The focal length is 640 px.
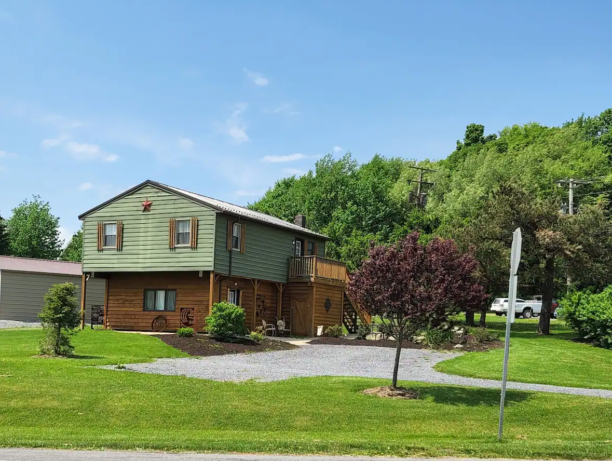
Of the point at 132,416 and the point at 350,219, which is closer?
the point at 132,416

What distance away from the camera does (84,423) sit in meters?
11.4

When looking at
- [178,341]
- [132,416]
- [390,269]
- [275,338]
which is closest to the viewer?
[132,416]

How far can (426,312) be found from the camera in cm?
1435

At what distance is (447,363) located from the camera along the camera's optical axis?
72.3 feet

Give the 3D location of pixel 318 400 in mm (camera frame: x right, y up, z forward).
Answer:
(275, -3611, 13596)

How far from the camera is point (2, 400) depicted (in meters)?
12.6

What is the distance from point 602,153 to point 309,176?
3024 centimetres

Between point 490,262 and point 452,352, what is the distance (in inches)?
359

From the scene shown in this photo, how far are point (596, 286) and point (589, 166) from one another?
2246cm

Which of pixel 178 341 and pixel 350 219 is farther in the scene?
pixel 350 219

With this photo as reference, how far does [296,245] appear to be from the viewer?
35.7 meters

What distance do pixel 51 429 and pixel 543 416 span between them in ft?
30.8

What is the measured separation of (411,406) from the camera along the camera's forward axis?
1340 cm

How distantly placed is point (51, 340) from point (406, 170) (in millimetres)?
60030

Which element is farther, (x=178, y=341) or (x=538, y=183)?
(x=538, y=183)

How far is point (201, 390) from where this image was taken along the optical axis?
1421 centimetres

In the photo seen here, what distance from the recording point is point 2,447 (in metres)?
9.36

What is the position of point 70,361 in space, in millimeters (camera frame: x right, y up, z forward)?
(-6549, -3643, 17778)

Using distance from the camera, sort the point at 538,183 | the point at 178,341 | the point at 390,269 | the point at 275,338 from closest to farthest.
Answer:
the point at 390,269, the point at 178,341, the point at 275,338, the point at 538,183

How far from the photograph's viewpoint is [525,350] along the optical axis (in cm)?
2589

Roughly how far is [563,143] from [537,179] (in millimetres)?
8930

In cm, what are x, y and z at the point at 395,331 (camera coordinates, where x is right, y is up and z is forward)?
(225, -255, 1611)
